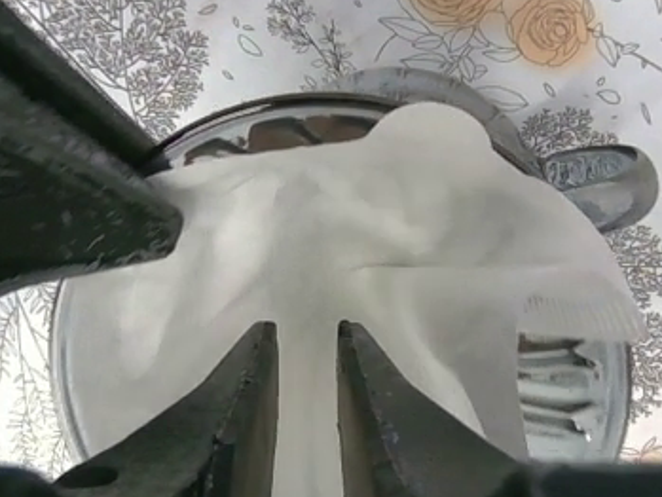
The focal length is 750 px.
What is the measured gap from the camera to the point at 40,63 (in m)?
0.115

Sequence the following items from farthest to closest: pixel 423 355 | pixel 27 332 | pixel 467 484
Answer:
pixel 27 332
pixel 423 355
pixel 467 484

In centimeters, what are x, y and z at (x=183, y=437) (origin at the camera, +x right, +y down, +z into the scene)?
(-1.7, 2.2, 8.7)

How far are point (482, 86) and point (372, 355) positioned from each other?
0.186 meters

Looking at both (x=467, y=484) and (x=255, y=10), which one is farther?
(x=255, y=10)

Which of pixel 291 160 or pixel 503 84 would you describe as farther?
pixel 503 84

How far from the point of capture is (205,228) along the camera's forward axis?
139 millimetres

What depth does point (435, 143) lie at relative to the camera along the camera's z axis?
0.114m

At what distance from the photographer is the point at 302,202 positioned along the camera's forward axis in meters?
0.132

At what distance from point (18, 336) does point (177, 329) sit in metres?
0.208

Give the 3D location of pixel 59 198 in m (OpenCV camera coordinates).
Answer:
(-0.042, -0.008, 0.113)

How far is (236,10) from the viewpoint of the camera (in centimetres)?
28.3

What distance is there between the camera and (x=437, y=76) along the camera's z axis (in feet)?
0.926

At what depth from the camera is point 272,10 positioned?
0.924 ft

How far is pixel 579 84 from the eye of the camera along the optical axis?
279mm

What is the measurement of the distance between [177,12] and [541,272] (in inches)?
8.44

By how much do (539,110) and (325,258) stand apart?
0.563ft

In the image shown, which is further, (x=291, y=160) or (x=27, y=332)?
(x=27, y=332)

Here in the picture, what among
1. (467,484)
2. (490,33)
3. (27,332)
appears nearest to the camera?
(467,484)

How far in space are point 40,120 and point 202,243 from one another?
4.4cm

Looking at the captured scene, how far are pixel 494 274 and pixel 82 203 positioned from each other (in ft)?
0.219

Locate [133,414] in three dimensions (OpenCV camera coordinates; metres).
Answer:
(-0.038, 0.032, 0.143)

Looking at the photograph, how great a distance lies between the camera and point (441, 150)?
0.114 metres
